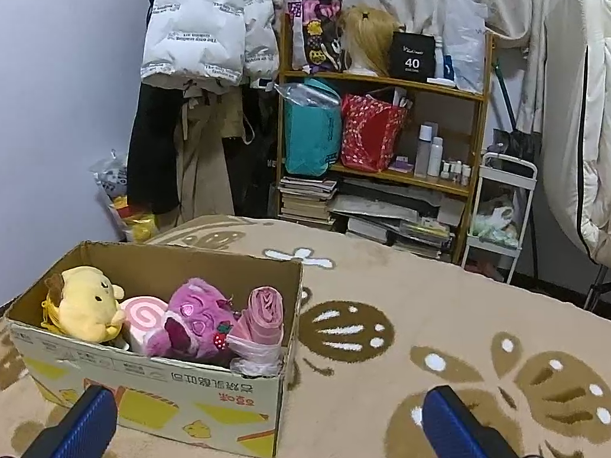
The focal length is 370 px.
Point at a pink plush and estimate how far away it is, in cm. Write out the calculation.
Position in the image: (197, 321)
Endpoints: (176, 358), (219, 290)
Apparent size = sqrt((219 - 176)^2 + (358 - 290)^2) = 80 px
Physical size: about 5.5 cm
Depth = focal length * physical size / apparent size = 370 * 5.5 / 80 = 25.4 cm
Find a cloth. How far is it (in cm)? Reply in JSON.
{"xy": [210, 34], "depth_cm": 82.8}
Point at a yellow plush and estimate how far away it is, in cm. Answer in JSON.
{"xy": [82, 306], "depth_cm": 28.9}
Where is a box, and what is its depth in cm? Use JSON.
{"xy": [187, 402], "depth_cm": 25.2}
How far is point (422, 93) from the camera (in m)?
1.11
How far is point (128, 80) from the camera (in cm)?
118.1
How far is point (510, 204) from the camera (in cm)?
102.0
